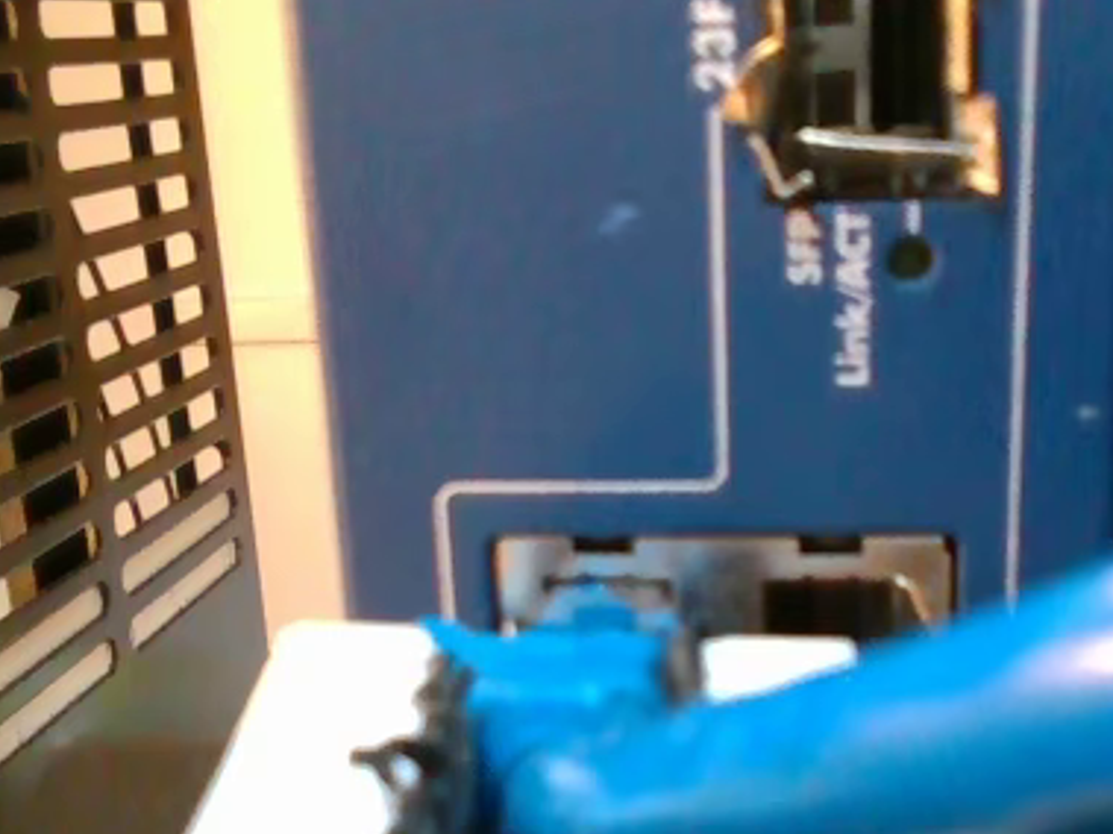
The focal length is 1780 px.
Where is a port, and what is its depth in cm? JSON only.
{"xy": [861, 104], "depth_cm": 9.3}
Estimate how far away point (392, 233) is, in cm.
9.9
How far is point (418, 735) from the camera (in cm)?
9.4
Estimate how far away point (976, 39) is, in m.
0.092
